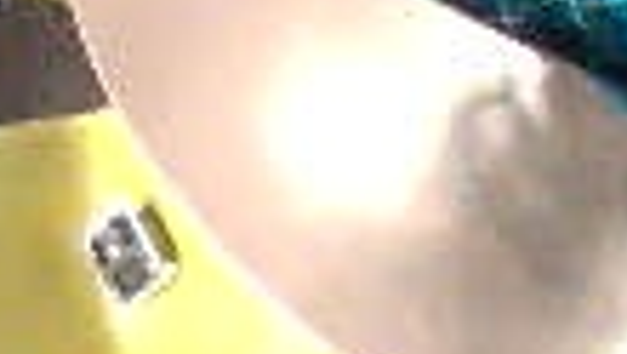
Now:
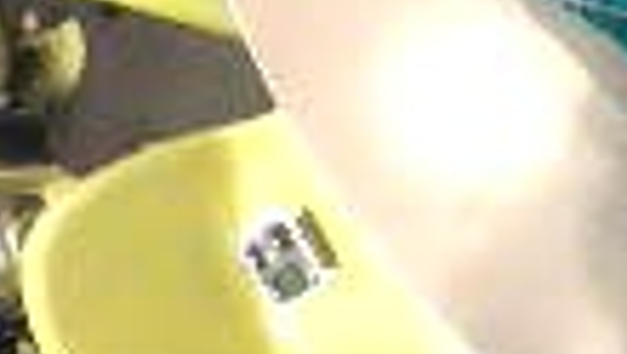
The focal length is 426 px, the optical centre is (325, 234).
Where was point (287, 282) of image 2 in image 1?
[129, 278]
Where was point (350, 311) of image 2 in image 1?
[192, 307]
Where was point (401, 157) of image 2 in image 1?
[174, 67]
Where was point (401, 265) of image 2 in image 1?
[171, 177]
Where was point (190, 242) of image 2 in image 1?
[30, 233]
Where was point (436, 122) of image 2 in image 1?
[204, 30]
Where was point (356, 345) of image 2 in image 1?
[200, 344]
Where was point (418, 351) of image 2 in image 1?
[257, 344]
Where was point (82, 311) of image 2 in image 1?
out of view
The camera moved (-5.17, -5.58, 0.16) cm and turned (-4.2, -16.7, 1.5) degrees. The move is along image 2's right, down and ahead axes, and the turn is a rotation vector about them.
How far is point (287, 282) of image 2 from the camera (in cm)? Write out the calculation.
Same point in image 1: (129, 278)
Lens distortion: too large to triangulate
Estimated depth ≈ 71.3 cm
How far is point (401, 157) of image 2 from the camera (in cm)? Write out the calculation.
Same point in image 1: (174, 67)
Lens distortion: too large to triangulate
Estimated depth ≈ 19.1 cm
